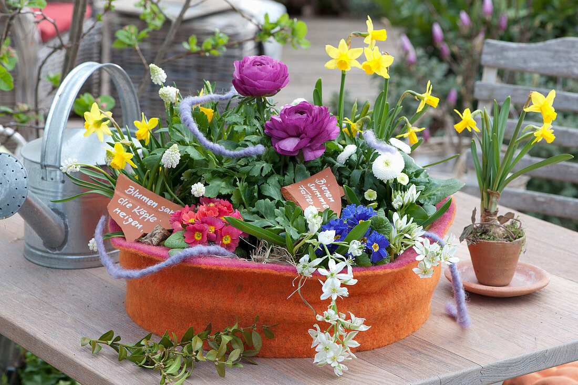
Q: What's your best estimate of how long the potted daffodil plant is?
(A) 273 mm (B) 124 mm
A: A
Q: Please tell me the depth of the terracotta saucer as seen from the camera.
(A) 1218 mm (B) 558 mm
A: A
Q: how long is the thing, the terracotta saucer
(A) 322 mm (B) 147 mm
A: B
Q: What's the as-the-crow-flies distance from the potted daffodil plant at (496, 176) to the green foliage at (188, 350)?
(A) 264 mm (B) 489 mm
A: B
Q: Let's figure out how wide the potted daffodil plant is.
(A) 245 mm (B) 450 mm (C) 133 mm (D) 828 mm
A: C
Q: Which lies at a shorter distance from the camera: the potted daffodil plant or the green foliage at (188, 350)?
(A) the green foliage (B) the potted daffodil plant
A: A
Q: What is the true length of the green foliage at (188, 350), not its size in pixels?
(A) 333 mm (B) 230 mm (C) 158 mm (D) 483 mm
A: B
